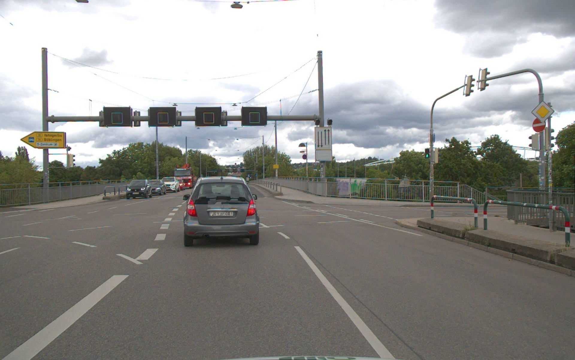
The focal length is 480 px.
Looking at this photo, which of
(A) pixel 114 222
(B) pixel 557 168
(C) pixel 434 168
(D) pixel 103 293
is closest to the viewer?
(D) pixel 103 293

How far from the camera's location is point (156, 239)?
12.4m

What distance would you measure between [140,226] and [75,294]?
9.63m

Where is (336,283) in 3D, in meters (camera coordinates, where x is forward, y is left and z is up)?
(7.17, -0.66, -1.50)

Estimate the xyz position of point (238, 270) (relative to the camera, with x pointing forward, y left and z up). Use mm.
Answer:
(8190, 903, -1511)

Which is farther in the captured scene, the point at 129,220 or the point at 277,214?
the point at 277,214

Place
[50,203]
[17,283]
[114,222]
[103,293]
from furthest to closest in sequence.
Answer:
[50,203], [114,222], [17,283], [103,293]

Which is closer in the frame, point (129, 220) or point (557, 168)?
point (129, 220)

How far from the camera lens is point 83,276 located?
782 cm

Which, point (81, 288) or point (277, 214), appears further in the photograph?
point (277, 214)

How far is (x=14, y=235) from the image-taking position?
1488cm

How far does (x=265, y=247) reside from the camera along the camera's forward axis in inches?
431

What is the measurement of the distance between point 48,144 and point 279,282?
31255 mm

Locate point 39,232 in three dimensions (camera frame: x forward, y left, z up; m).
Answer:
(15.37, 8.03, -1.67)

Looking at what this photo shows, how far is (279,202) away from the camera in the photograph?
98.9 ft

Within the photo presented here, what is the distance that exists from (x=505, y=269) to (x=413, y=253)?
6.88ft

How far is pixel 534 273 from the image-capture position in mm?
7969

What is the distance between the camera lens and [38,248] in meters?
11.3

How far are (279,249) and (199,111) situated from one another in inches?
992

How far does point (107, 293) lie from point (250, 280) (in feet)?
6.71

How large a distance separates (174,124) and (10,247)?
23.0 metres

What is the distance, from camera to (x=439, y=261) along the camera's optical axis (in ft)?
30.1

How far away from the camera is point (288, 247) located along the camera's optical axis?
11.0 m
